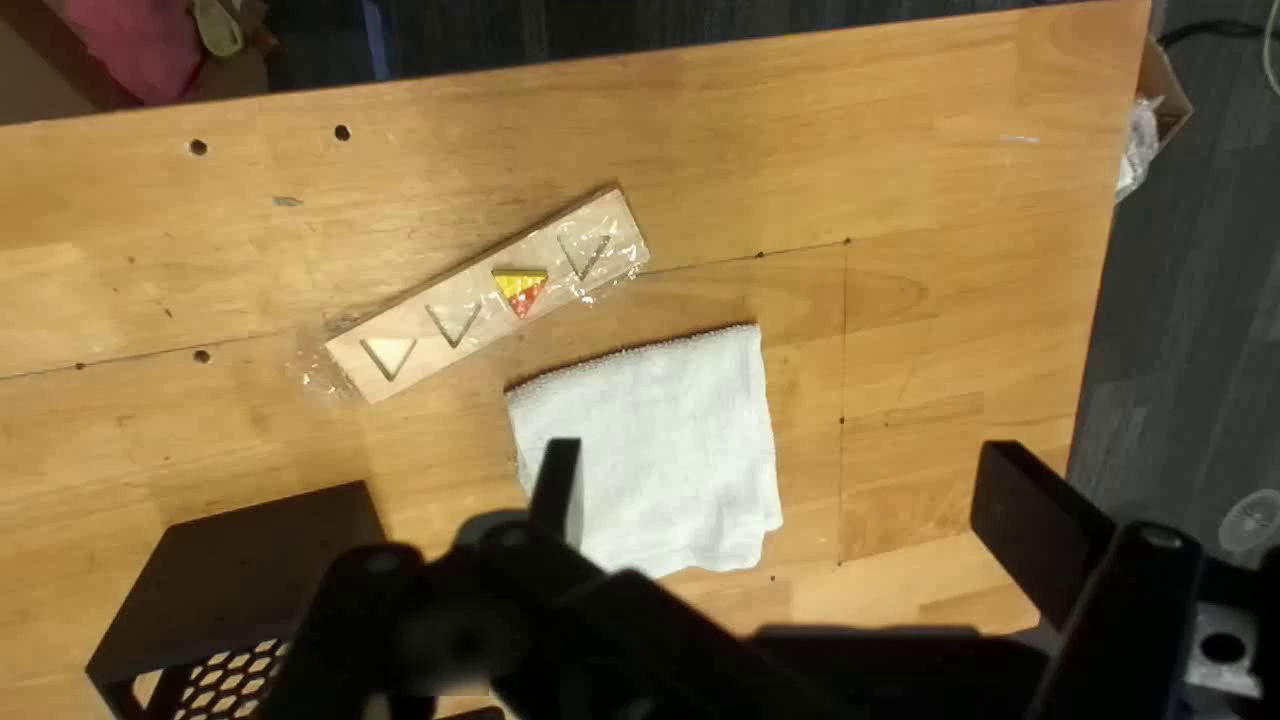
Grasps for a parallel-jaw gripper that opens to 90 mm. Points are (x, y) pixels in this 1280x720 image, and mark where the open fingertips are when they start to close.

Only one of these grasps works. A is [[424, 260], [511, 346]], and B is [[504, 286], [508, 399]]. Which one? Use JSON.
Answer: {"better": "A", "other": "finger_hits_object"}

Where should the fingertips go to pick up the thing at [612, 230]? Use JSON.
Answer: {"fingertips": [[459, 247], [516, 340]]}

